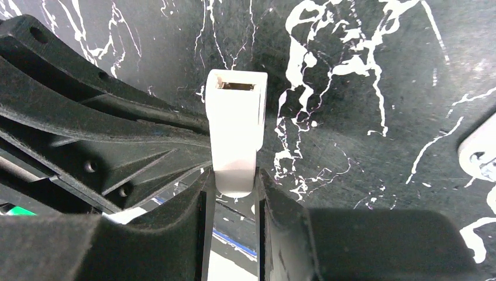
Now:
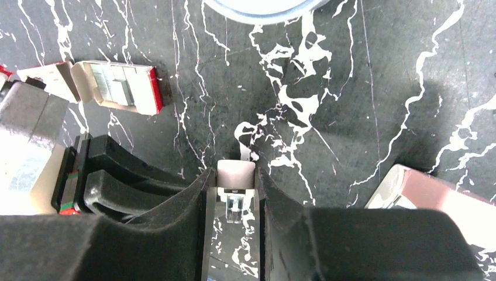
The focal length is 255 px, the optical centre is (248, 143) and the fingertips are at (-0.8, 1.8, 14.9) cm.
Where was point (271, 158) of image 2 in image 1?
[335, 62]
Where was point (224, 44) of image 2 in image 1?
out of view
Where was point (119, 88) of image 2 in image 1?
out of view
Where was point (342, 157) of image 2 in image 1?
[456, 54]
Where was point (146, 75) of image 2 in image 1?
out of view
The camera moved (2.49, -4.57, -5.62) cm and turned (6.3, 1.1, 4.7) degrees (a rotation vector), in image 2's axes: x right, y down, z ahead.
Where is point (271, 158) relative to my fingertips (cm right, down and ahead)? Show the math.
Same point in image 1: (335, 62)
Lens distortion: small
Corrected for the turn = (335, 62) rotated by (-6.3, -1.1, -4.7) degrees = (322, 86)
Parallax in y = 86 - 158 = -72 px
Pixels from centre = 86 - 143 = -57 px
Depth = (focal length · move down - pixels from centre · move ahead) / parallax = (255 · (-4.57) - (-57) · (-5.62)) / (-72) = (-1165.35 - 320.34) / (-72) = -1485.69 / (-72) = 20.6 cm
Right of the camera = (x - centre x) · depth / focal length = (271 - 248) · 20.6 / 255 = 1.9 cm
Down from the camera = (y - centre y) · depth / focal length = (158 - 143) · 20.6 / 255 = 1.2 cm
Offset = (right, down, depth) - fingertips = (1.9, 1.2, 20.6) - (-0.8, 1.8, 14.9) = (2.7, -0.6, 5.7) cm
Between the fingers? no
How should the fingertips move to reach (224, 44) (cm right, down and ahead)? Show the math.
Same point in image 1: out of view, so can't triangulate
Depth by eye ≈ 16.9 cm
Right of the camera = (x - centre x) · depth / focal length = (224 - 248) · 16.9 / 255 = -1.6 cm
Down from the camera = (y - centre y) · depth / focal length = (44 - 143) · 16.9 / 255 = -6.6 cm
Offset = (right, down, depth) - fingertips = (-1.6, -6.6, 16.9) - (-0.8, 1.8, 14.9) = (-0.8, -8.4, 2.0) cm
Between the fingers? no
